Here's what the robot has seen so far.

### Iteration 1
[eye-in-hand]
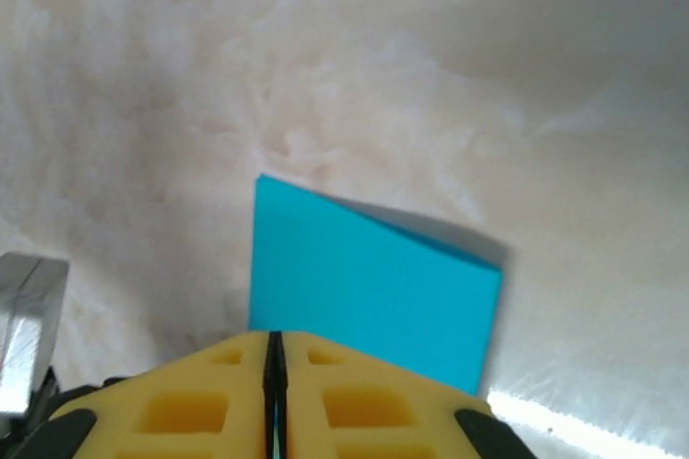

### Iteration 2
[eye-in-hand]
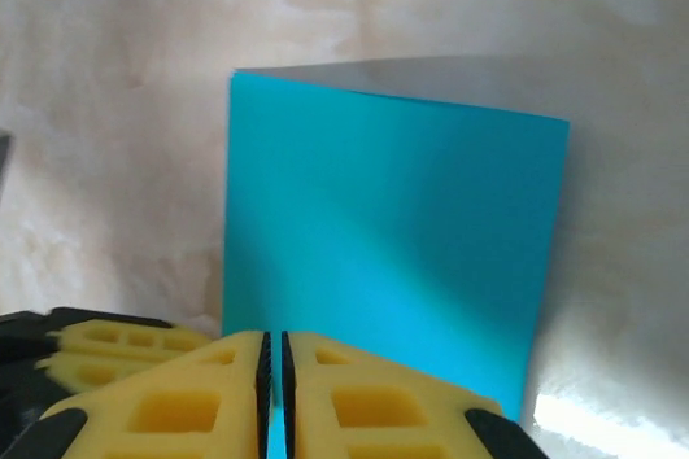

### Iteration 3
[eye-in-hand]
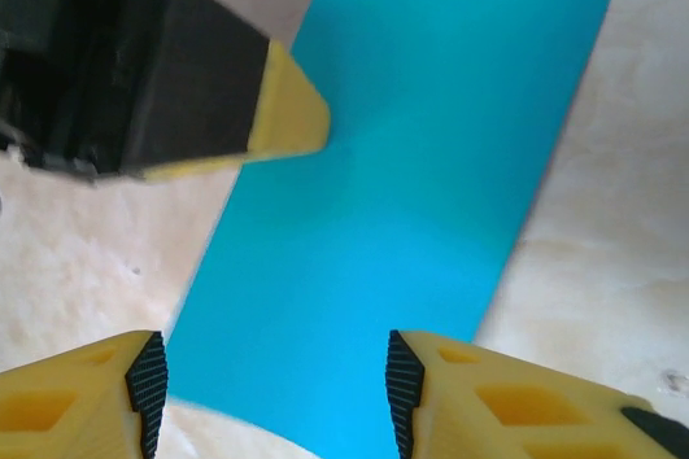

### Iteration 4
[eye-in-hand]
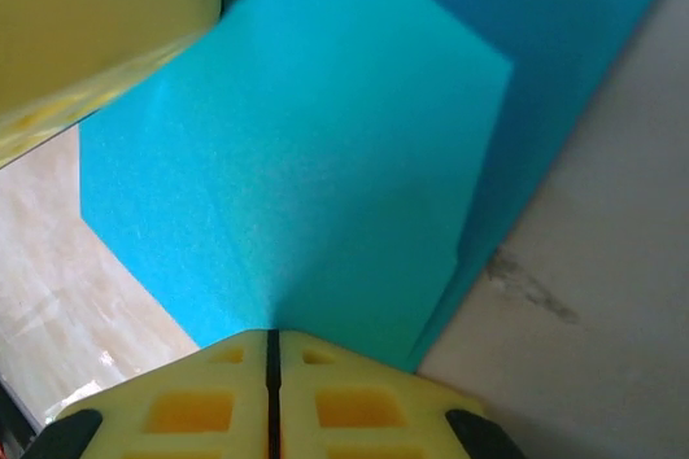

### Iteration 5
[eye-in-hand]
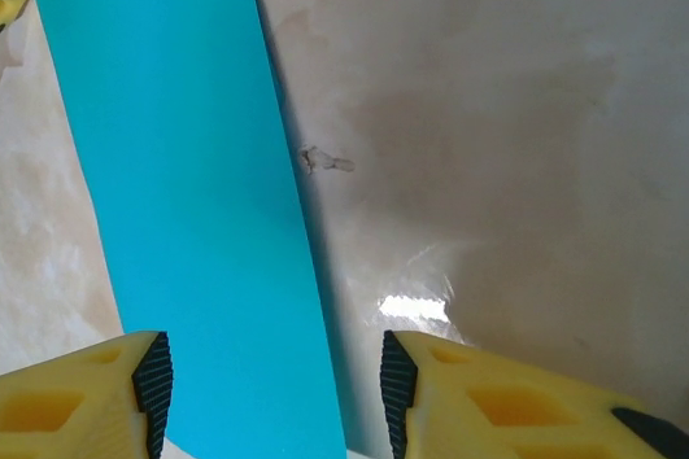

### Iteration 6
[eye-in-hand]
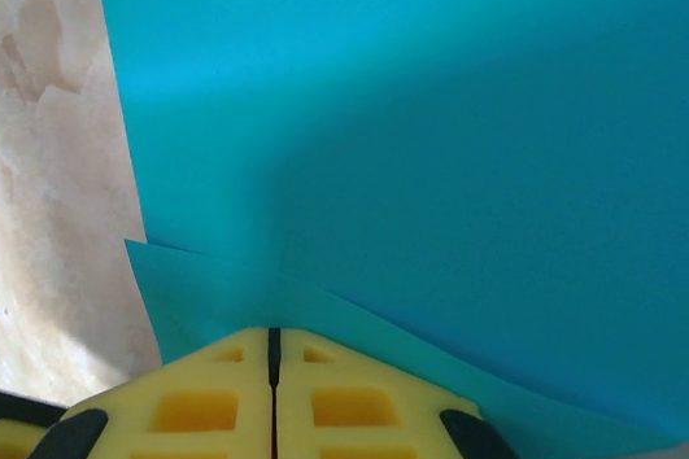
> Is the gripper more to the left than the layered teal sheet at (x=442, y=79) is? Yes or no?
yes
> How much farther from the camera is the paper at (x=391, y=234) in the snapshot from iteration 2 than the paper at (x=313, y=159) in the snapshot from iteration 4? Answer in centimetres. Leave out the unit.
4.1
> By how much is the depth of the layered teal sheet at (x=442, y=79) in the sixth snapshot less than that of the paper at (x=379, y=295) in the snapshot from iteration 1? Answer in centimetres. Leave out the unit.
9.8
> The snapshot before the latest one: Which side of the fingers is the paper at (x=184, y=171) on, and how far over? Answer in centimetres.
2.5 to the left
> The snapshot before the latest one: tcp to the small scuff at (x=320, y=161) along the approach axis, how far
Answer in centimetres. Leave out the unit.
3.1
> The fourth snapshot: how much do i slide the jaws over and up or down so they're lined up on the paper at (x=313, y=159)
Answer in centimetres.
0.5 to the right and 4.1 up
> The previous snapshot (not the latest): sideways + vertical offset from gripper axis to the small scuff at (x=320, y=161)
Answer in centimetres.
0.9 to the right and 2.5 up
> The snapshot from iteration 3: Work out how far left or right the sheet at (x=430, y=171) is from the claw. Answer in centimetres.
5.5 to the right
